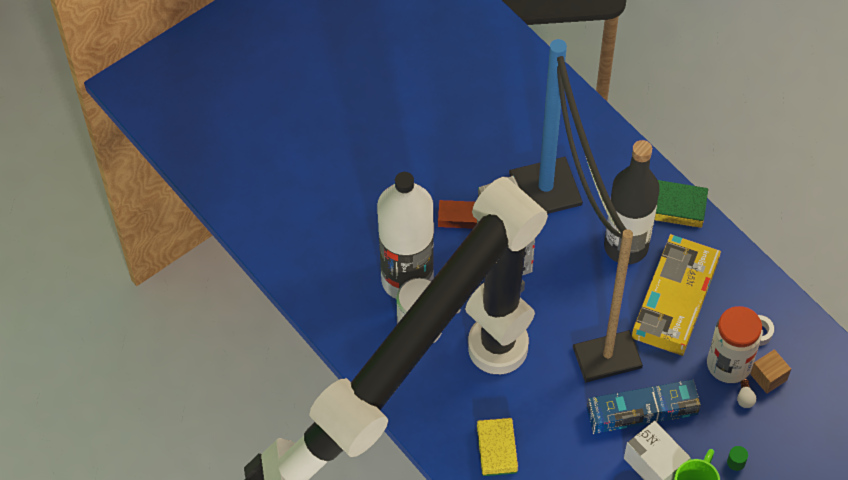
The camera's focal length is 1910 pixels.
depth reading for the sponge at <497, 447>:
3.02 meters
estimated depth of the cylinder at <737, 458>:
3.00 meters
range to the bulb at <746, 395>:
3.06 meters
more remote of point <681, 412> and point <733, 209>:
point <733, 209>
